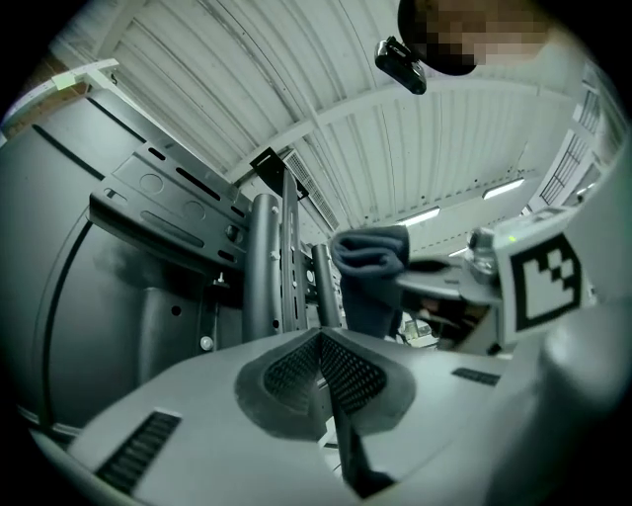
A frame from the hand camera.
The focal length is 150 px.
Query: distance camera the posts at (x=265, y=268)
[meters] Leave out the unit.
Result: 0.186
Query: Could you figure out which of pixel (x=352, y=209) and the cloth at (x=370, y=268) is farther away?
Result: pixel (x=352, y=209)
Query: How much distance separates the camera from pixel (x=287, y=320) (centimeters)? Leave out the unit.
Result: 24.5
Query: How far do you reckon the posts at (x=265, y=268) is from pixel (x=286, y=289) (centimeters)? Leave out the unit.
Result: 10.5
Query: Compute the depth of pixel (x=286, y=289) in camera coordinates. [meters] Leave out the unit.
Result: 0.280
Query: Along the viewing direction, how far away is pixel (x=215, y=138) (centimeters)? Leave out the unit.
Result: 109.7
